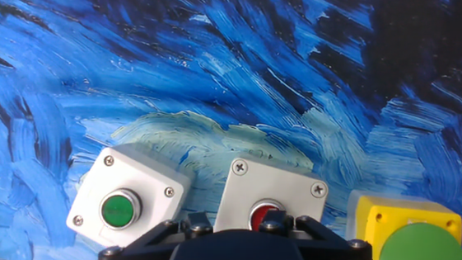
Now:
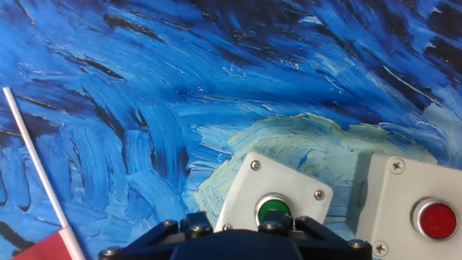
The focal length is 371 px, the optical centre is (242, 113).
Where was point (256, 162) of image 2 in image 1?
[110, 157]
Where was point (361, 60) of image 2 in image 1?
[247, 62]
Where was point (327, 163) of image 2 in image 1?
[207, 160]
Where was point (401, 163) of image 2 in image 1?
[244, 165]
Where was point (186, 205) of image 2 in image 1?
[67, 195]
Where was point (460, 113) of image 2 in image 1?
[339, 119]
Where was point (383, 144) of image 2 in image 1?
[262, 144]
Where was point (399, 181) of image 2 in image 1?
[241, 181]
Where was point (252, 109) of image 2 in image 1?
[134, 104]
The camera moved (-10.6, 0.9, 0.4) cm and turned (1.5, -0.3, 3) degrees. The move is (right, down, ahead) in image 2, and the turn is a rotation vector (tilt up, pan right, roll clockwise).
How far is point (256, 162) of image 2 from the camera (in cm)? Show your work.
Same point in image 1: (110, 157)
Lens distortion: small
Without the rotation = (110, 157) rotated by (-1.5, 0.3, -3) degrees = (114, 174)
Disparity in x = 114 - 256 = -142 px
Pixels from centre = 114 - 242 = -128 px
Depth = (focal length * move right - pixels from centre * move ahead) / disparity = (371 * (-10.6) - (-128) * 0.4) / (-142) = (-3932.6 - (-51.2)) / (-142) = -3881.4 / (-142) = 27.3 cm
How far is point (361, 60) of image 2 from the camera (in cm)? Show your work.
Same point in image 1: (247, 62)
Lens distortion: small
Without the rotation = (247, 62) rotated by (-1.5, 0.3, -3) degrees = (247, 72)
Disparity in x = 247 - 361 = -114 px
Pixels from centre = 247 - 242 = 5 px
Depth = (focal length * move right - pixels from centre * move ahead) / disparity = (371 * (-10.6) - 5 * 0.4) / (-114) = (-3932.6 - 2) / (-114) = -3934.6 / (-114) = 34.5 cm
